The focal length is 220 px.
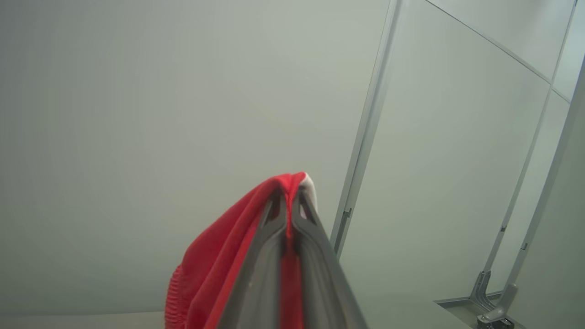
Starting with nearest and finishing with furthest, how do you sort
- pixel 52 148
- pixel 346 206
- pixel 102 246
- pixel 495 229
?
pixel 52 148 < pixel 102 246 < pixel 346 206 < pixel 495 229

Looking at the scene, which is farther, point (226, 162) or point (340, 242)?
point (340, 242)

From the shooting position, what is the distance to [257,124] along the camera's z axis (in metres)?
0.612

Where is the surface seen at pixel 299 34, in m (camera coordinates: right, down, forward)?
(0.019, -0.374, 0.589)

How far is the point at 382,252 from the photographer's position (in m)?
0.893

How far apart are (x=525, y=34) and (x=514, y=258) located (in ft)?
3.349

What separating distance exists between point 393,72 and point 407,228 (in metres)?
0.597

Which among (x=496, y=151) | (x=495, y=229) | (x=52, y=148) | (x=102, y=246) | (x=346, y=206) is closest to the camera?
(x=52, y=148)

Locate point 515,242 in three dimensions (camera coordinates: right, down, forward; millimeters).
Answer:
(1111, 335, 1067)

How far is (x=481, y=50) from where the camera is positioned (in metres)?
0.805

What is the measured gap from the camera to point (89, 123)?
19.04 inches

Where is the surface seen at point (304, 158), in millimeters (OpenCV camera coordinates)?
(37, -51, 684)

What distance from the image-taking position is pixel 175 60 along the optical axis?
0.512m

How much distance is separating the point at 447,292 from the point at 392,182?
29.60 inches

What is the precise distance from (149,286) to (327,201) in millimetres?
577

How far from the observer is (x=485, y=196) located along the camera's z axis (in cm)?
101.5

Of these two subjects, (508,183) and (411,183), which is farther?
(508,183)

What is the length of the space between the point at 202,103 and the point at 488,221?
1.358 m

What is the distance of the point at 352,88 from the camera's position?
68.0 centimetres

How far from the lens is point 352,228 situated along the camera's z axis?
816mm

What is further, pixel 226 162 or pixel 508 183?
pixel 508 183

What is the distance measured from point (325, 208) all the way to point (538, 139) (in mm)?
1159

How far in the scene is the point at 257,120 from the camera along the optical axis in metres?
0.609
